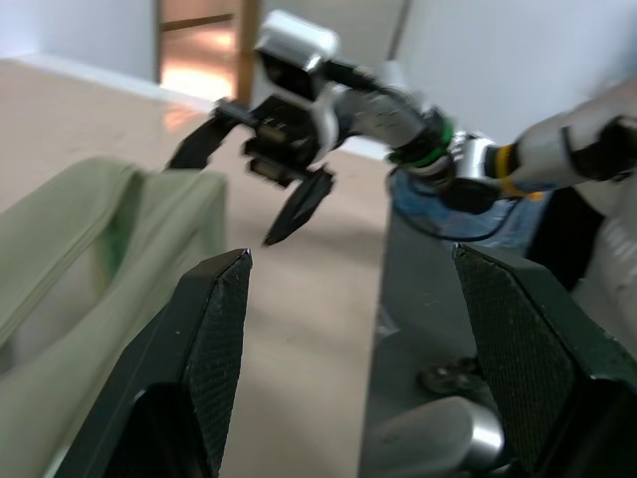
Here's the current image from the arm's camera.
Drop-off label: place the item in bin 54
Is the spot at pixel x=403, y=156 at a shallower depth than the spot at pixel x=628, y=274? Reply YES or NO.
NO
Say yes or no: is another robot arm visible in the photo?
Yes
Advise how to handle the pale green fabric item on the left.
Pinch a fold of the fabric gently and lift it slowly so it doesn't snag.
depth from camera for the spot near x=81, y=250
8.2 in
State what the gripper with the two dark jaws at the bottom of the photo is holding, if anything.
Nothing, its jaws are open
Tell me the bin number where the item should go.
Bin 54
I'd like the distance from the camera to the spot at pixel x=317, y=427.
10.6 in
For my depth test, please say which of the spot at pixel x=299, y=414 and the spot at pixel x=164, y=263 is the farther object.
the spot at pixel x=299, y=414
